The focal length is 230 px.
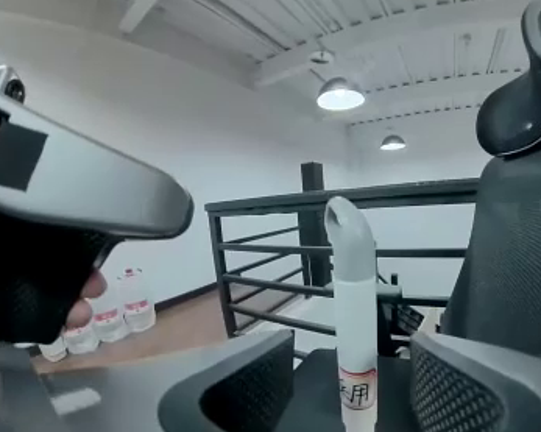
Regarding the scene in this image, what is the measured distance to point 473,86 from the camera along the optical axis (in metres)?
2.67

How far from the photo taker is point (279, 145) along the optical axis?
3717 mm

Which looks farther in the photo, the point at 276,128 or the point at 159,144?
the point at 276,128

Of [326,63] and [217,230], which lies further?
[326,63]

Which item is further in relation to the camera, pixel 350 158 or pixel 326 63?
pixel 350 158

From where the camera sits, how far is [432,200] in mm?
602

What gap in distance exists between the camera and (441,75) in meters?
2.90

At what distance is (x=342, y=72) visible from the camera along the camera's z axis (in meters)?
3.31

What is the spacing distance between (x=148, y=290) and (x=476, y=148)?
6102 millimetres

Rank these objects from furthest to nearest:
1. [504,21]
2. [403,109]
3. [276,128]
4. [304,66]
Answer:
[403,109] > [276,128] > [304,66] > [504,21]

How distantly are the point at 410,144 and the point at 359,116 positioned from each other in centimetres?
140.0

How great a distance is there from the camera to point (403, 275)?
431.3 centimetres

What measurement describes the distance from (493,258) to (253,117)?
3.45m

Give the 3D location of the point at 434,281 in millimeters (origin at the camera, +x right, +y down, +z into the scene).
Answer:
(3268, 1398, 3919)

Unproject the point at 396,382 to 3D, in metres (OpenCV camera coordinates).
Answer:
(0.290, 0.436, 0.464)

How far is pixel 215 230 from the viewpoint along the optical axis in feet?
4.48

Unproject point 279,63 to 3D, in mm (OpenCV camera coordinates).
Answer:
(17, -2058, 2945)

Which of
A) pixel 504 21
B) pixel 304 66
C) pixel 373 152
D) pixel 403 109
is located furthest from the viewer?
pixel 373 152

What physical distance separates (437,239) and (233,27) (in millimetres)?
5125

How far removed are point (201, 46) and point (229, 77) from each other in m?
0.53

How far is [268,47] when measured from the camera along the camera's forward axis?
2819 millimetres

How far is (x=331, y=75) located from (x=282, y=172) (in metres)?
1.77

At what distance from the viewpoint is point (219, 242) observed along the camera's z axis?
1362 mm
